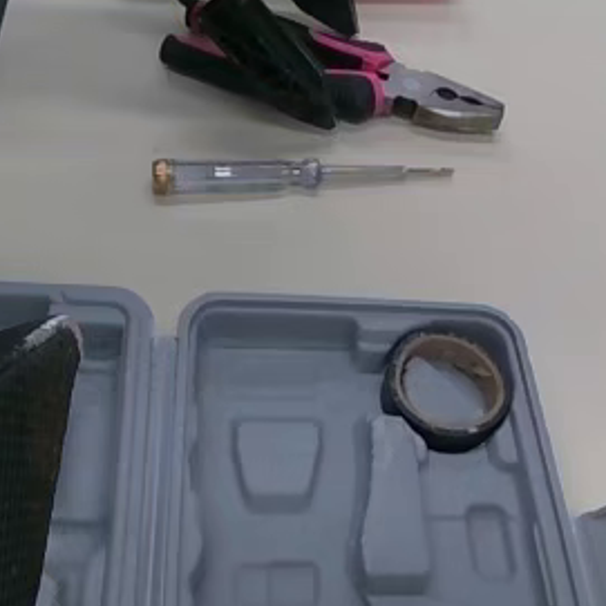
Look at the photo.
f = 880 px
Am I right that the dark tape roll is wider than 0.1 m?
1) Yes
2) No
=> 2
